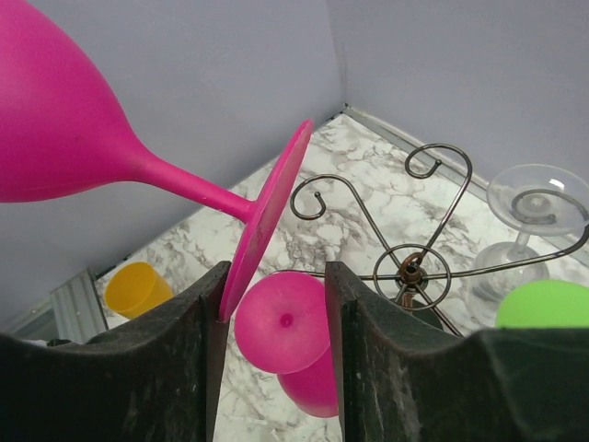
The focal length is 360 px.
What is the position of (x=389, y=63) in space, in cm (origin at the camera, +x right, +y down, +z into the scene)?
(18.8, -31.9, 72.4)

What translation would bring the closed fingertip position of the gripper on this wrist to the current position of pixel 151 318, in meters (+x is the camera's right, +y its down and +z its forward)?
(-0.029, 0.005, -0.061)

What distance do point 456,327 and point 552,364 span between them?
57.2cm

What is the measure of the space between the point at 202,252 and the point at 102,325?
0.240 metres

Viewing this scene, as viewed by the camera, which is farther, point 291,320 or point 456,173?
point 456,173

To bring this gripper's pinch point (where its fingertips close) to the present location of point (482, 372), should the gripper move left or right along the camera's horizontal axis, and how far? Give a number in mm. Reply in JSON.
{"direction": "right", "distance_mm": 27}

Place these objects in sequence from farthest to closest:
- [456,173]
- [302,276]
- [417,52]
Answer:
[456,173]
[417,52]
[302,276]

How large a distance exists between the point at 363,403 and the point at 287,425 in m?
0.506

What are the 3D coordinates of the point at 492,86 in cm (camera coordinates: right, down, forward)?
(30.6, -21.2, 55.8)

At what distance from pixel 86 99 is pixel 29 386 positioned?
0.363 ft

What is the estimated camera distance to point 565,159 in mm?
529

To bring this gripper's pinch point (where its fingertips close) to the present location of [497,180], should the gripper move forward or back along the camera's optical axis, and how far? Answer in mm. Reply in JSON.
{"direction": "forward", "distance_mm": 135}

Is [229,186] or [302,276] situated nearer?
[302,276]

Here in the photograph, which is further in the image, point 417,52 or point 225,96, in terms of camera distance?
point 225,96

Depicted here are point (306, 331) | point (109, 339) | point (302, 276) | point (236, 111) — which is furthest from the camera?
point (236, 111)

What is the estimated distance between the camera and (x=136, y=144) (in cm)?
13.3

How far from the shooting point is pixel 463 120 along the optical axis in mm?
650

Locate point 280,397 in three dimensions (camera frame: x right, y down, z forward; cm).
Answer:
(-2.5, 26.6, 55.0)

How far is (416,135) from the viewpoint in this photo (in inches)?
31.14

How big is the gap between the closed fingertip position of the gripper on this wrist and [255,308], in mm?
128

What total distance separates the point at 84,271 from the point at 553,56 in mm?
933

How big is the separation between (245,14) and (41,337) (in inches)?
30.38

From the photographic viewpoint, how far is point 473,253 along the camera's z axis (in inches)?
23.97

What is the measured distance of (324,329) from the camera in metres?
0.247

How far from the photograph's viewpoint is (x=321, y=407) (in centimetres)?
32.7

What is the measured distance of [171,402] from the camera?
0.075 m

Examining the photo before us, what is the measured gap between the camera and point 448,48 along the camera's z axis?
0.584 meters
